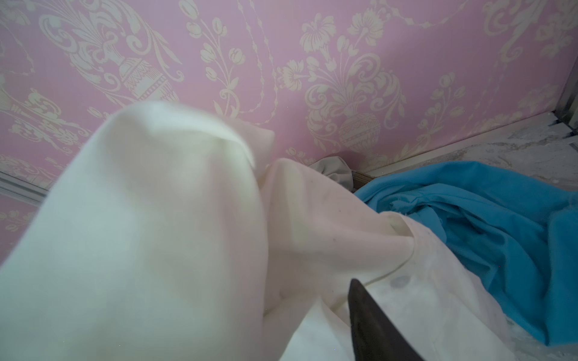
Prompt: Point (504, 129) is how far from the camera? Answer in metres. No need to be exact.
Response: ~0.38 metres.

Prompt: Report the point-to-point distance between point (205, 305) and point (331, 158). Answer in metres. No need to be exact.
Response: ~0.38 metres.

Prompt: How far does point (403, 149) lie from the point of view of this shot? Answer in metres. No need to be exact.
Response: ~0.44 metres.

